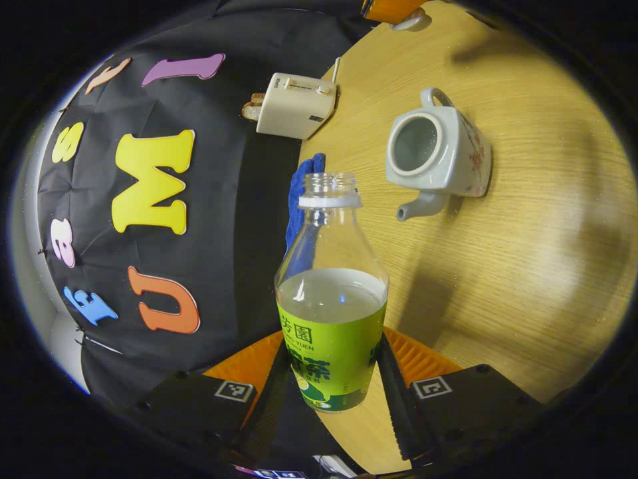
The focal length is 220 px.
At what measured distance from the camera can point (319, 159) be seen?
0.406 metres

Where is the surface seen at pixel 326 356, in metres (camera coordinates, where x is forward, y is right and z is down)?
(0.090, 0.003, 0.065)

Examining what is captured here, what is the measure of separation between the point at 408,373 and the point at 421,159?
135mm

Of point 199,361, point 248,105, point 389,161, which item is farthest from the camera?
point 199,361

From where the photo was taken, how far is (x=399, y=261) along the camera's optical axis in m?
0.203

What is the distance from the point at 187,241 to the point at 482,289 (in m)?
0.679

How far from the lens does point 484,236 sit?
116 mm

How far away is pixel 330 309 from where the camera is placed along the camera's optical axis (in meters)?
0.087

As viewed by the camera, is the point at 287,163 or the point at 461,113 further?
the point at 287,163

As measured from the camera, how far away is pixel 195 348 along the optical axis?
61.9cm

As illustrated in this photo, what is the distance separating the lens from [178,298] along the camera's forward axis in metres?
0.574

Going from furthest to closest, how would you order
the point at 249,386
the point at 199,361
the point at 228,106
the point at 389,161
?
the point at 199,361 → the point at 228,106 → the point at 389,161 → the point at 249,386

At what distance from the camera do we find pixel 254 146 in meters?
0.551

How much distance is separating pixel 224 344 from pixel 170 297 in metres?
0.288

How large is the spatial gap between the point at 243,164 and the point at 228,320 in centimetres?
58.2

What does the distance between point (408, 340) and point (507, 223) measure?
108mm

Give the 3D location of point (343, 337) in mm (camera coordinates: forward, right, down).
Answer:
(87, 11, 51)

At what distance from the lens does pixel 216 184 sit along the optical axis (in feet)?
1.783

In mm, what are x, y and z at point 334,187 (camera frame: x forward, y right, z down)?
(94, 7, -27)

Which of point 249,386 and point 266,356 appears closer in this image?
point 249,386

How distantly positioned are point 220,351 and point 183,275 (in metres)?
0.376

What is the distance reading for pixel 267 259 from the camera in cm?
64.9
